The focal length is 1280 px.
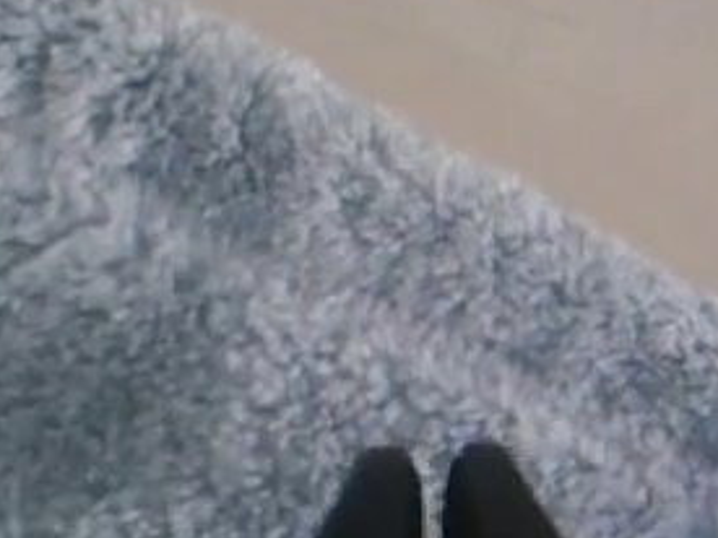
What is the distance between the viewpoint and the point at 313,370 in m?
0.136

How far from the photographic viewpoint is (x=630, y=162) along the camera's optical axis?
0.134 m

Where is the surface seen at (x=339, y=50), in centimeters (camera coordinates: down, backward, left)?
(-2.3, -13.2, 0.2)

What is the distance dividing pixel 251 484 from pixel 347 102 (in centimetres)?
4.2

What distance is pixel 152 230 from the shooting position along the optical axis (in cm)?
13.4

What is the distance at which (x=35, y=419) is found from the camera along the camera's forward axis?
5.41 inches

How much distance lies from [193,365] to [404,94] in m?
0.036

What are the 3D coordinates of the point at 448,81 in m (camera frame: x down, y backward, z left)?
(-0.020, -0.133, -0.009)

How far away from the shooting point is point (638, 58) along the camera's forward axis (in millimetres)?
133

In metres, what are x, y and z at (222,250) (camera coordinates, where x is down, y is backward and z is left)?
(-0.002, -0.134, 0.014)

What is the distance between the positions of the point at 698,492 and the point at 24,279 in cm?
7.5

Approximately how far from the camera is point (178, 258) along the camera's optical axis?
13.4cm

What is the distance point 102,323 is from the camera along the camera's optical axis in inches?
5.31

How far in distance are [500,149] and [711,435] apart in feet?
0.128

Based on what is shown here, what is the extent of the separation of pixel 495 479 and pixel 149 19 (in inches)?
2.30

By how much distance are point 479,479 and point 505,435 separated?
31mm

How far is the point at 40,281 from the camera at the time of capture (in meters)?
0.133

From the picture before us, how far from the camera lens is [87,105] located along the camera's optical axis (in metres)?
0.132
